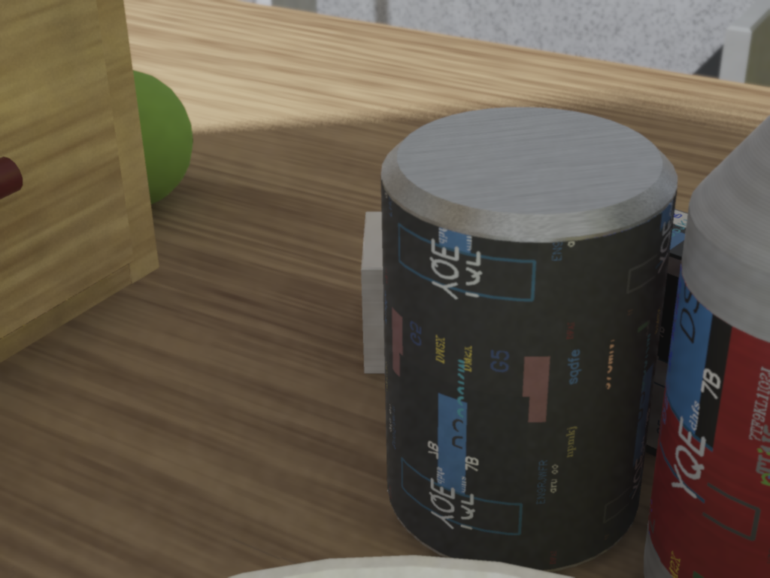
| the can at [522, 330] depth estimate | 27.2 cm. |
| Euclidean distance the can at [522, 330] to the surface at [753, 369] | 5.3 cm. |
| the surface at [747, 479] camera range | 26.1 cm. |
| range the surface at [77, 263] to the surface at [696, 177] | 28.5 cm. |
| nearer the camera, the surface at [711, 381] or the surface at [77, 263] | The surface at [711, 381]. |
